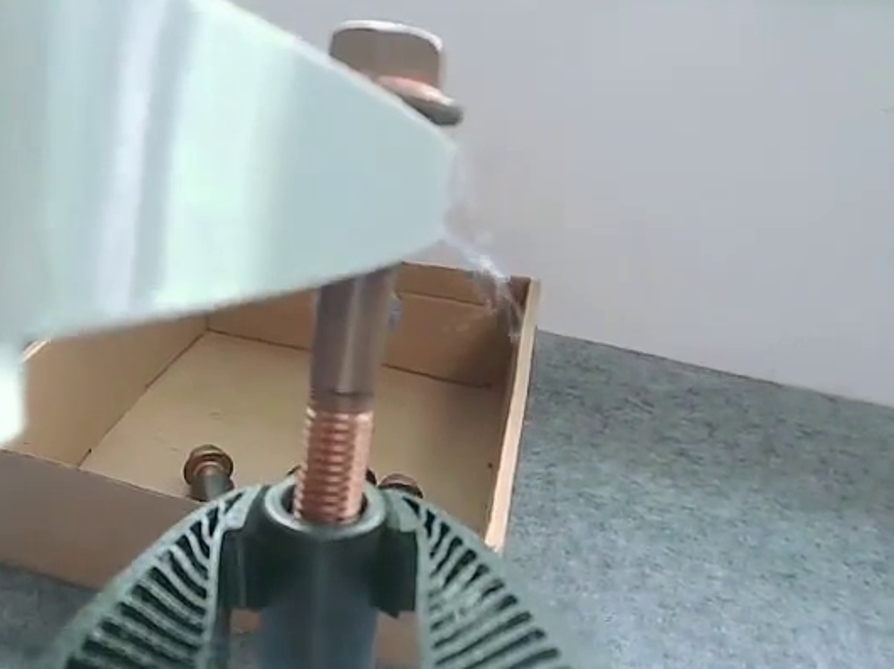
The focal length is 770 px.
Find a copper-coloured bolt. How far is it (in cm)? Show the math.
Location: (208, 465)
Edges: (187, 482), (232, 459)
Span in the image = sqrt((232 - 187)^2 + (482 - 459)^2) = 51 px
Real span: about 2.0 cm
Depth = focal length * real span / span in the image = 770 * 2.0 / 51 = 30.2 cm
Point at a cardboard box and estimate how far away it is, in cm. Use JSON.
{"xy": [73, 499], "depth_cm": 25.3}
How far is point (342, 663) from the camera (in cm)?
11.3
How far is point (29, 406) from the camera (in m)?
0.292
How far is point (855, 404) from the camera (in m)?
0.434
